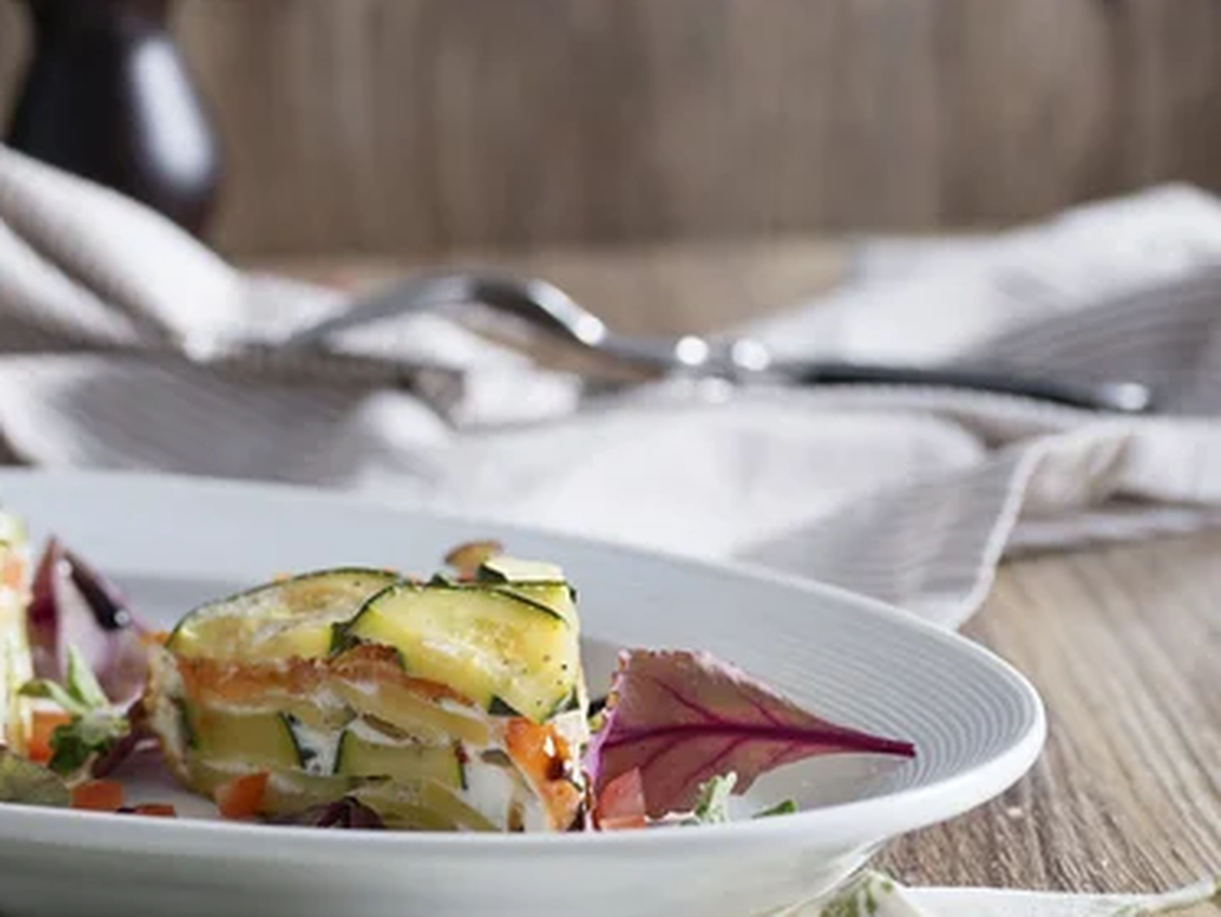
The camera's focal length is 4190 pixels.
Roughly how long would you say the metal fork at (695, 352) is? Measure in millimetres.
223 mm
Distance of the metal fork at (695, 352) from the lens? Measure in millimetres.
1080 mm
